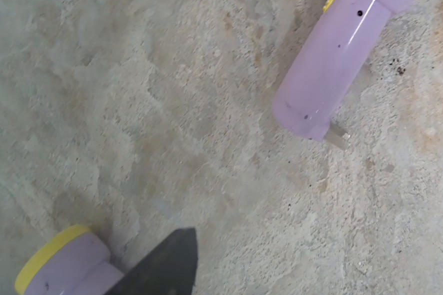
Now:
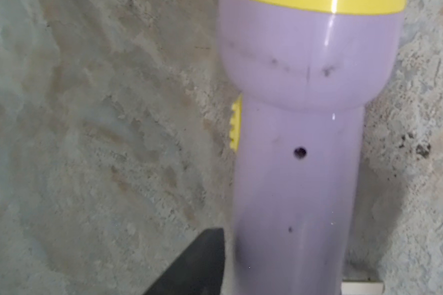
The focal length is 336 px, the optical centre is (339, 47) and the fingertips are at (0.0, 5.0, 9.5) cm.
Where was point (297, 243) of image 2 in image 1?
[338, 54]
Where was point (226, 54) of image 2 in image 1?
out of view
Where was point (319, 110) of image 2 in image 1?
out of view
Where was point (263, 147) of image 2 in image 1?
[345, 4]
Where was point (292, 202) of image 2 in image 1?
[346, 38]
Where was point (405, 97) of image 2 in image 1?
[403, 39]
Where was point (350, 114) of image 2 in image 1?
[387, 9]
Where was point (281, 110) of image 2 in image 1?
out of view
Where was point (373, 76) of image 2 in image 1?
[402, 1]
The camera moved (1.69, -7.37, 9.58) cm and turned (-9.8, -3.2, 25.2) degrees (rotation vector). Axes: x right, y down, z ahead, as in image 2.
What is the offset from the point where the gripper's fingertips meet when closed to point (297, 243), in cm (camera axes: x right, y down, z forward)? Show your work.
Same point in image 1: (338, 54)
Lens distortion: small
With the camera's turn undone = (338, 54) rotated by (9.8, 3.2, -25.2) degrees = (347, -6)
Shift in y = -6 - 243 = -249 px
Pixels from centre = -6 - 47 = -53 px
Depth = (focal length * move down - pixels from centre * move ahead) / shift = (336 * (-7.37) - (-53) * 9.58) / (-249) = (-2476.32 - (-507.74)) / (-249) = -1968.58 / (-249) = 7.9 cm
Right of the camera ~ -1.0 cm
Down from the camera ~ 4.3 cm
From the fingertips = (right, down, depth) - fingertips = (-1.0, 4.3, 7.9) - (0.0, 5.0, 9.5) = (-1.0, -0.7, -1.6) cm
Would the fingertips close on that exact spot? maybe
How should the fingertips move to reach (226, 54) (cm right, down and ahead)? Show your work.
Same point in image 1: out of view, so can't triangulate
Depth by eye ~ 7.8 cm
Right of the camera = (x - centre x) * depth / focal length = (226 - 339) * 7.8 / 336 = -2.6 cm
Down from the camera = (y - centre y) * depth / focal length = (54 - 47) * 7.8 / 336 = 0.2 cm
From the fingertips = (right, down, depth) - fingertips = (-2.6, 0.2, 7.8) - (0.0, 5.0, 9.5) = (-2.6, -4.8, -1.7) cm
Would the fingertips close on that exact spot? no
